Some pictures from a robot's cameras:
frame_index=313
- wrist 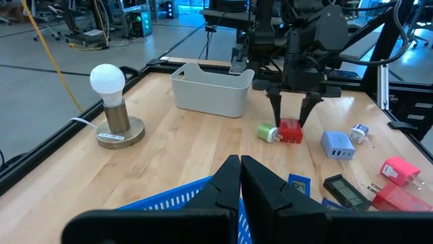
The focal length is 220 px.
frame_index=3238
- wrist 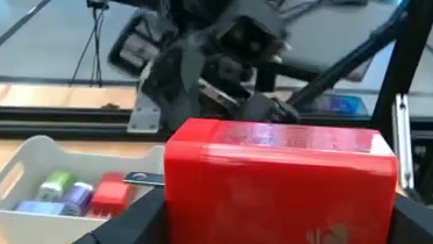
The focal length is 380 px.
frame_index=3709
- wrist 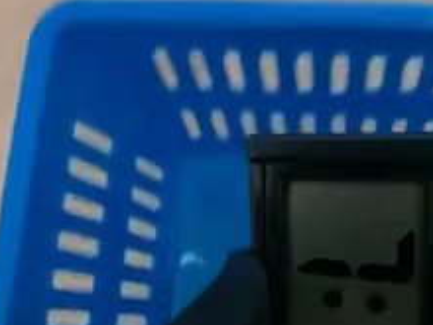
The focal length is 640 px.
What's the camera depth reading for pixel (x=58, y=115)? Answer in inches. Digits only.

4.8

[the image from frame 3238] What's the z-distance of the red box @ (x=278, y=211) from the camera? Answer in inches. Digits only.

3.5

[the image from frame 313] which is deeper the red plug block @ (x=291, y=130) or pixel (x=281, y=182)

red plug block @ (x=291, y=130)

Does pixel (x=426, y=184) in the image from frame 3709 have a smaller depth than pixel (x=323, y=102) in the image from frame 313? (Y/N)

Y

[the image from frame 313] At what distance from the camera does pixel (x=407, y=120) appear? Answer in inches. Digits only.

28.4

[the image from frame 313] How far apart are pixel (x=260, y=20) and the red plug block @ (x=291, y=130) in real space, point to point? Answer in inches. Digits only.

14.3

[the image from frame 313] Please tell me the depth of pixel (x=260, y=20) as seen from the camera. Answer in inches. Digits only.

25.0

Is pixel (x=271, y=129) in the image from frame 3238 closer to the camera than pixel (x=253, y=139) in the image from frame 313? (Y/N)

Y

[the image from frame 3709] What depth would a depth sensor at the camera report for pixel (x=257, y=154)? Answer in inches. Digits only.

3.9

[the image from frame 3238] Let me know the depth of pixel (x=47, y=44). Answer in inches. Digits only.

115.9

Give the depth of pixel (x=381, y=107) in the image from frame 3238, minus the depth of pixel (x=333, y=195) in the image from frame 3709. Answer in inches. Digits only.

21.6

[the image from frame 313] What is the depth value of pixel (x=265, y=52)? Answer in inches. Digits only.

27.4

